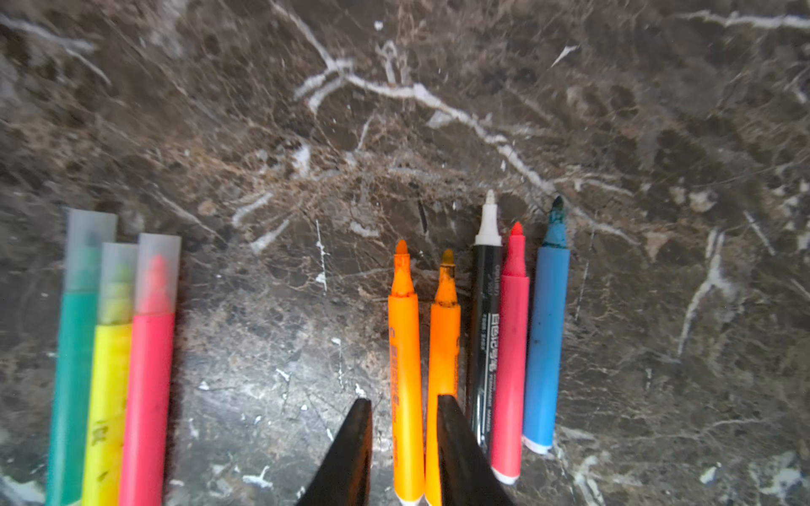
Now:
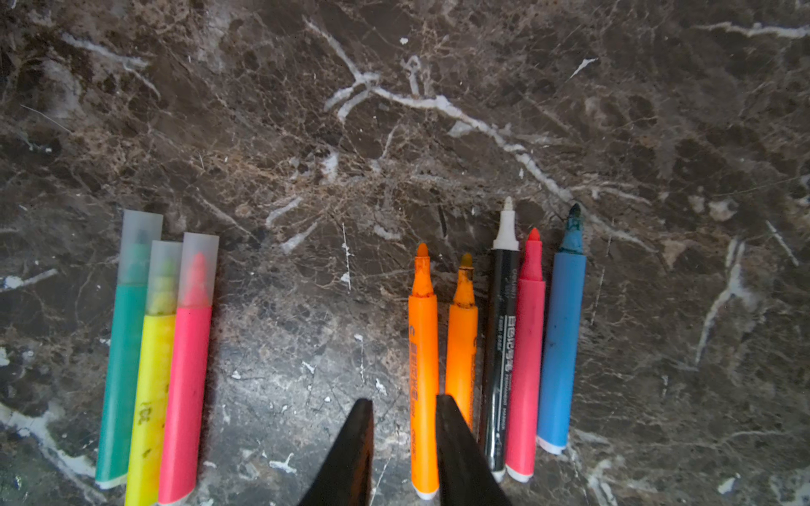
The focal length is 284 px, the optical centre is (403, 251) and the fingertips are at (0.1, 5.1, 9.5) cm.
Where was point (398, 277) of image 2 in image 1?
[377, 276]
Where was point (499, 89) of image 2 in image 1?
[479, 78]
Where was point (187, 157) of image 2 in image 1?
[143, 150]
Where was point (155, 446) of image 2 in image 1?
[112, 468]
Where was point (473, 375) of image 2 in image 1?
[457, 377]
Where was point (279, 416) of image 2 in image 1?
[252, 428]
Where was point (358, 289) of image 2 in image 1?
[334, 290]
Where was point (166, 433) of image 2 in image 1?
[125, 452]
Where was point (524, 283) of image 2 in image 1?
[507, 279]
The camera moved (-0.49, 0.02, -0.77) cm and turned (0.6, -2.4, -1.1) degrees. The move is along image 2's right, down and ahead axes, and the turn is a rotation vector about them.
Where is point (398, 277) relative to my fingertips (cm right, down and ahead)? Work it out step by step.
Same point in image 1: (377, 276)
Lens distortion: small
Corrected for the turn = (377, 276) rotated by (-0.6, 2.4, 1.1) degrees = (388, 279)
Disparity in x = 388 − 398 = -10 px
Pixels from centre = 388 − 403 = -15 px
Depth = (focal length × move right − pixels from centre × move ahead) / disparity = (284 × (-0.49) − (-15) × (-0.77)) / (-10) = (-139.16 − 11.55) / (-10) = -150.71 / (-10) = 15.1 cm
Right of the camera = (x − centre x) × depth / focal length = (398 − 403) × 15.1 / 284 = -0.3 cm
Down from the camera = (y − centre y) × depth / focal length = (277 − 251) × 15.1 / 284 = 1.4 cm
From the fingertips = (right, down, depth) − fingertips = (-0.3, 1.4, 15.1) − (0.1, 5.1, 9.5) = (-0.4, -3.7, 5.6) cm
Would the fingertips close on that exact spot? no
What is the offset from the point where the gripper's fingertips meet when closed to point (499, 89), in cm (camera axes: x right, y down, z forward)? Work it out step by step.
Same point in image 1: (479, 78)
Lens distortion: small
Corrected for the turn = (479, 78) rotated by (-0.6, 2.4, 1.1) degrees = (495, 82)
Disparity in y = 82 − 89 = -7 px, too small to triangulate
Estimated depth ≈ 15.9 cm
Right of the camera ≈ 5.4 cm
Down from the camera ≈ -8.5 cm
From the fingertips = (right, down, depth) − fingertips = (5.4, -8.5, 15.9) − (0.1, 5.1, 9.5) = (5.3, -13.6, 6.4) cm
Would the fingertips close on that exact spot? no
